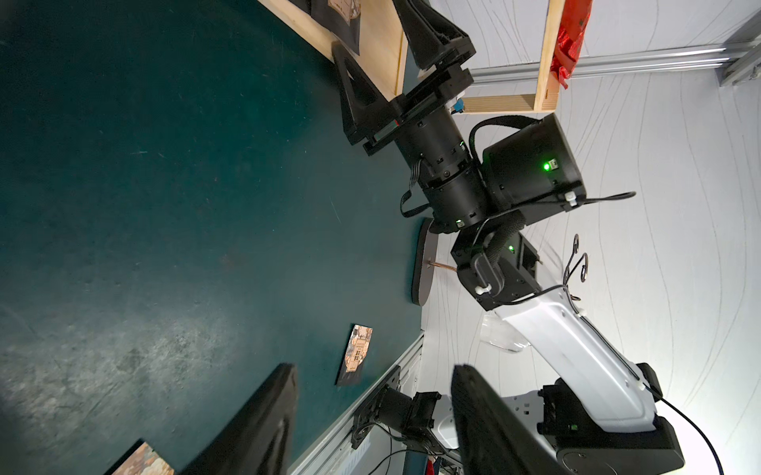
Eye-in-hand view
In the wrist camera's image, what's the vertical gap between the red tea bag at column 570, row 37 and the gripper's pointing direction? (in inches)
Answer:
5 in up
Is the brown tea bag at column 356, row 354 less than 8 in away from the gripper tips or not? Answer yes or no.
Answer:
no
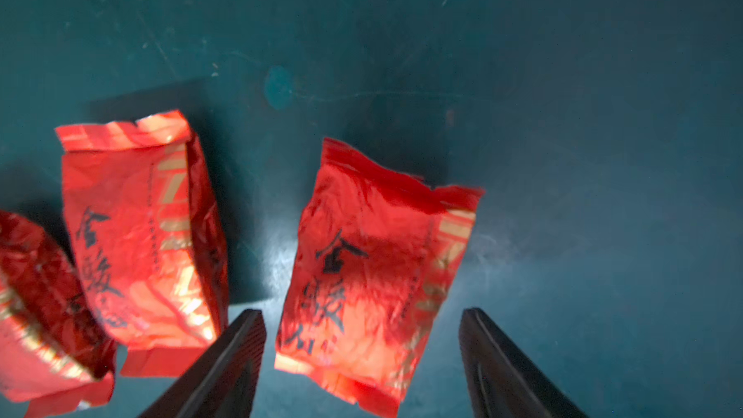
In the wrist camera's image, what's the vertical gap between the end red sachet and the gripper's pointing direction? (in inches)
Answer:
1 in up
